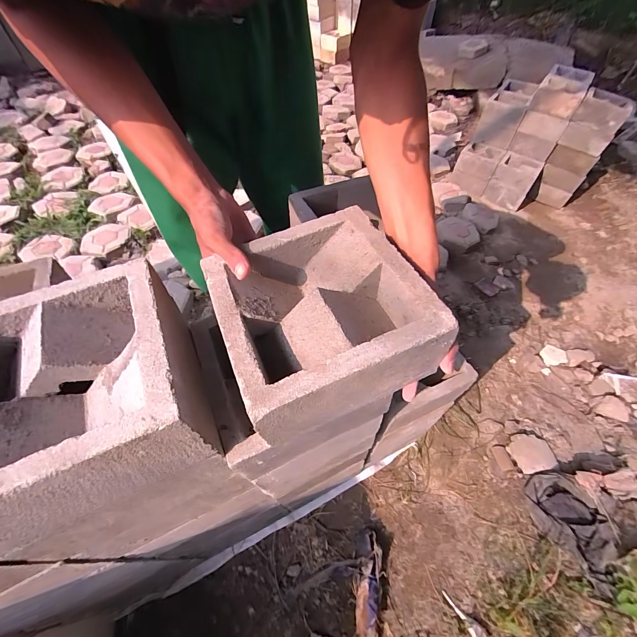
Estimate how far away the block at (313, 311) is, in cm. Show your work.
Opposite edges: (235, 382), (447, 306)
True span: about 24.5 cm
Span in the image = sqrt((447 - 235)^2 + (382 - 306)^2) = 225 px
Focal length: about 320 px
Distance = focal length * true span / span in the image = 320 * 24.5 / 225 = 34.8 cm
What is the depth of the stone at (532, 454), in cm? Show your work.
Opposite edges: (509, 454), (554, 454)
True span: about 12.9 cm
Span in the image = 554 - 509 = 45 px
Distance = focal length * true span / span in the image = 320 * 12.9 / 45 = 91.7 cm
